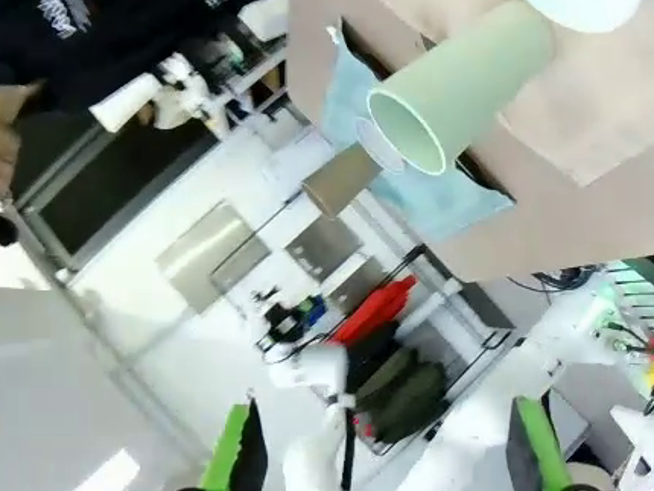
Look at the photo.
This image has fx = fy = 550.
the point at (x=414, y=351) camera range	445 cm
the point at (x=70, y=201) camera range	447 cm
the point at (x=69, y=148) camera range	437 cm
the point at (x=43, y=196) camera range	440 cm
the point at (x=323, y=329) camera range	448 cm
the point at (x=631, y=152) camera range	45 cm
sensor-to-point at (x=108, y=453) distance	302 cm
